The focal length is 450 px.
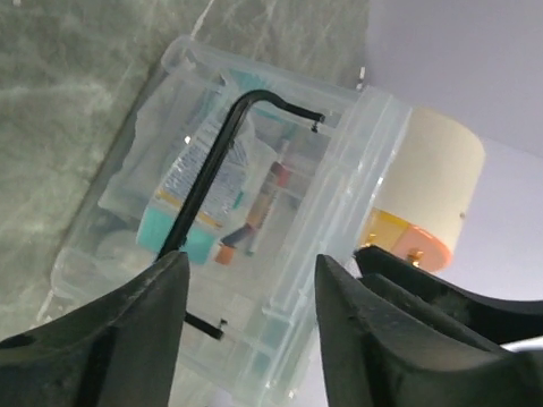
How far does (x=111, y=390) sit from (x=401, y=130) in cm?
16.4

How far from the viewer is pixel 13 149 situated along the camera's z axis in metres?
0.172

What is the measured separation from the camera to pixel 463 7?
62.9cm

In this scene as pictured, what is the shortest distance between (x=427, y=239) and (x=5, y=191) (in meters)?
0.507

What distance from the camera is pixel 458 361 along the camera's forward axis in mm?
65

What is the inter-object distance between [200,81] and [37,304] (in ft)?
0.471

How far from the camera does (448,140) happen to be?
23.69 inches

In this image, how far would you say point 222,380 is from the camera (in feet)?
0.630

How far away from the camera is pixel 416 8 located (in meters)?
0.674

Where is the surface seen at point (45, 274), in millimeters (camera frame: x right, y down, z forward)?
(-114, 36, 222)

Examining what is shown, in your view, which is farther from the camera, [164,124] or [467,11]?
[467,11]

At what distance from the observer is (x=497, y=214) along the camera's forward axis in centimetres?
85.6

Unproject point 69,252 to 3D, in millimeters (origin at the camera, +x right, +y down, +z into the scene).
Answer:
(-107, 26, 233)

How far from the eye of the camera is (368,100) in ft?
0.672

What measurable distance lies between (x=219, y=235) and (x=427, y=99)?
72.6 centimetres

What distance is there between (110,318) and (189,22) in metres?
0.205

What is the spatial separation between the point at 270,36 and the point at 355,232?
0.236 meters

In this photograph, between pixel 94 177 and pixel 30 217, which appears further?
pixel 94 177

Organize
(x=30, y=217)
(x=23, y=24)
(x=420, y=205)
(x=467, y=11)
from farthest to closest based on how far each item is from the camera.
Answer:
(x=467, y=11) → (x=420, y=205) → (x=30, y=217) → (x=23, y=24)

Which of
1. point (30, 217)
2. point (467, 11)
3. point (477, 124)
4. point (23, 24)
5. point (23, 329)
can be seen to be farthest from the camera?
point (477, 124)

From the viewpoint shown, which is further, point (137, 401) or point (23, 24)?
point (23, 24)

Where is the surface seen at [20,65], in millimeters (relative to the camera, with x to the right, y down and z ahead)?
(-91, -50, 161)

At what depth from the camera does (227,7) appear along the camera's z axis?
0.283 metres
